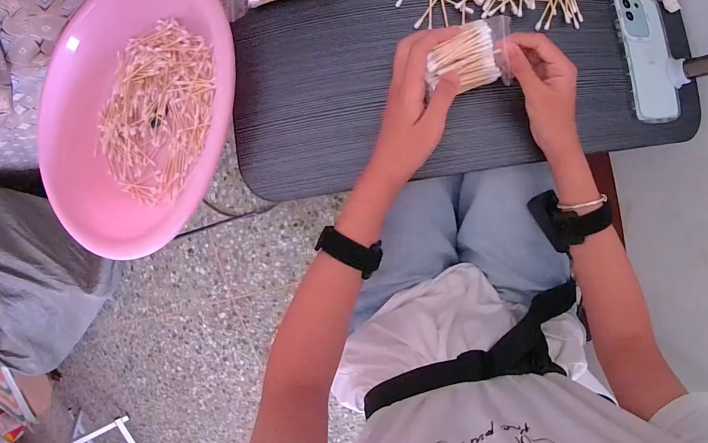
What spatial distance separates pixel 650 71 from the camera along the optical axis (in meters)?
0.302

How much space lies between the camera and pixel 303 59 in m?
0.356

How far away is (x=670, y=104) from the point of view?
304 mm

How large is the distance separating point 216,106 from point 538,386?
416 mm

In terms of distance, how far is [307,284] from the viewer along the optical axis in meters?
0.336

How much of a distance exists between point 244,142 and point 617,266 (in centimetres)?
39.8

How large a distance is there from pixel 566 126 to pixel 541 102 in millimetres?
34

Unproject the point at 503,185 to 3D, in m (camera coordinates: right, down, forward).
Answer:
(0.168, -0.040, 0.391)

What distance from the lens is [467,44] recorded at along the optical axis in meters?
0.282

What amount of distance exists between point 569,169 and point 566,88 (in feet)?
0.260

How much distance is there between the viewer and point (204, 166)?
34.1 centimetres

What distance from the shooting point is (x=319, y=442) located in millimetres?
261

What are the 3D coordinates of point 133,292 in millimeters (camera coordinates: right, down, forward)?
(-697, 225, 984)

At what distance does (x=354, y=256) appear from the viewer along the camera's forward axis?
1.091ft

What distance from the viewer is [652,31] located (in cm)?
29.1

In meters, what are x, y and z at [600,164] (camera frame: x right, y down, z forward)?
(0.538, -0.122, 0.676)

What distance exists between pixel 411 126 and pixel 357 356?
0.264 metres

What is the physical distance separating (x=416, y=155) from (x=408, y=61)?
0.081 m
